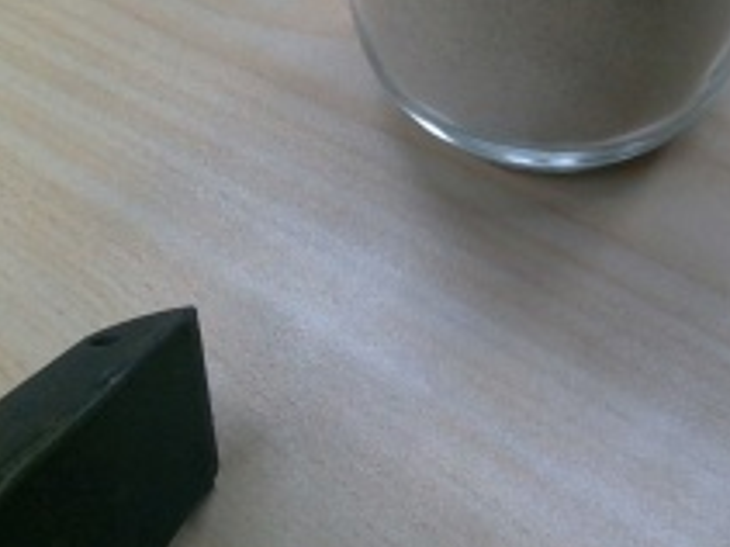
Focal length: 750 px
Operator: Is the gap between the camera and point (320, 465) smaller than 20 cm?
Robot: yes
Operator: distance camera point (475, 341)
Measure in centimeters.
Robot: 13.6 cm
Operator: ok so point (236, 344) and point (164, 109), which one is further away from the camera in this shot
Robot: point (164, 109)
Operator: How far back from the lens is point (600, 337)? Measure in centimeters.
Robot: 13.2 cm
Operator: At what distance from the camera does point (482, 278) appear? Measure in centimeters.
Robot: 14.2 cm
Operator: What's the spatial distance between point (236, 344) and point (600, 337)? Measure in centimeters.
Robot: 6.7 cm
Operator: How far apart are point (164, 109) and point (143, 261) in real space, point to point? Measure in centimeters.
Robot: 3.8 cm
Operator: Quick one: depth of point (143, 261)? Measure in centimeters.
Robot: 15.8 cm
